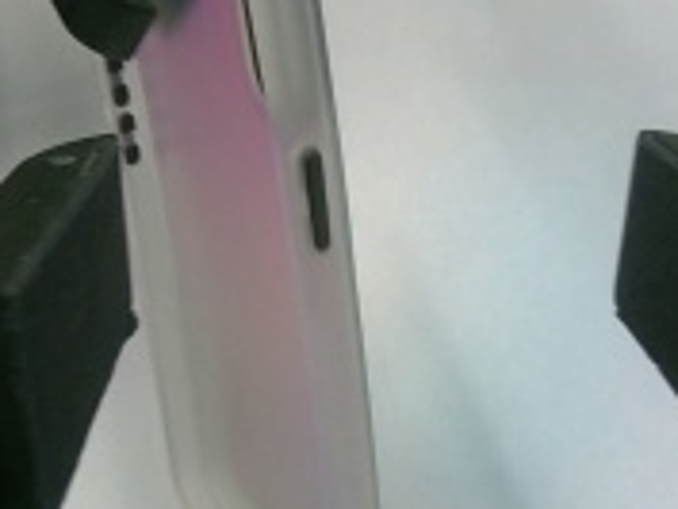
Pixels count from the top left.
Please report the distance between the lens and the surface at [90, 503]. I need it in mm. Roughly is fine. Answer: 272 millimeters.
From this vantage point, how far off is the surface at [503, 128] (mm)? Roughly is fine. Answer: 285 millimeters.
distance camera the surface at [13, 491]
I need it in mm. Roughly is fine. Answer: 72 millimeters.
